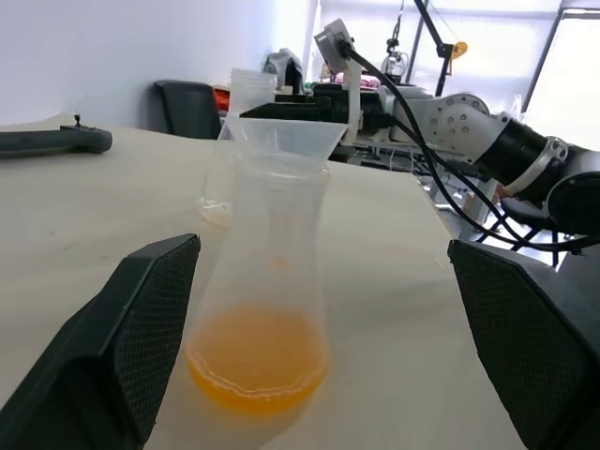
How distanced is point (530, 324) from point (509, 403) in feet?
0.067

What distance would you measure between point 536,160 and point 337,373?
0.872ft

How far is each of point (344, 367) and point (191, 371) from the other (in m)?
0.087

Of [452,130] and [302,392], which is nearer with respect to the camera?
[302,392]

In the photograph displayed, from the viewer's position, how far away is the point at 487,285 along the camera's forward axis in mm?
81

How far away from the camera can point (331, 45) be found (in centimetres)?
31.2

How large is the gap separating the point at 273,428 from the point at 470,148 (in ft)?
0.972

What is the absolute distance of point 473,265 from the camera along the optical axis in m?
0.088

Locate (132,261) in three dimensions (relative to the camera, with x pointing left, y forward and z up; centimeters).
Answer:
(3.4, 7.5, -0.7)

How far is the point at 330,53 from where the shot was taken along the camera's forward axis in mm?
317

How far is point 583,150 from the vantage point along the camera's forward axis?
0.329 meters

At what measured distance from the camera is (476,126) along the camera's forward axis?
0.334 metres

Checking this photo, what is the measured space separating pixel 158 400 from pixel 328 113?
0.969 ft

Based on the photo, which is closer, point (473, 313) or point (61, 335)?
point (61, 335)

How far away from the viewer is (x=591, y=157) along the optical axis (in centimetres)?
32.3

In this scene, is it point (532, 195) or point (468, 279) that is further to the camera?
point (532, 195)

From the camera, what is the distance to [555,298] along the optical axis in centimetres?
6.3

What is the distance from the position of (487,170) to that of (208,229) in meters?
0.279

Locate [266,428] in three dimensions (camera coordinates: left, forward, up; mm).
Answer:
(15, 173, -96)

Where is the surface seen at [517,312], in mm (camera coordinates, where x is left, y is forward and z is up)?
(-41, 69, -16)

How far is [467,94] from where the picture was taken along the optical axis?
1.115 ft

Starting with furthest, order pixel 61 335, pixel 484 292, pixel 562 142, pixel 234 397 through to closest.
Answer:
pixel 562 142 → pixel 234 397 → pixel 484 292 → pixel 61 335

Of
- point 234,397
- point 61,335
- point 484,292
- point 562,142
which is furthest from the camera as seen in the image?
point 562,142
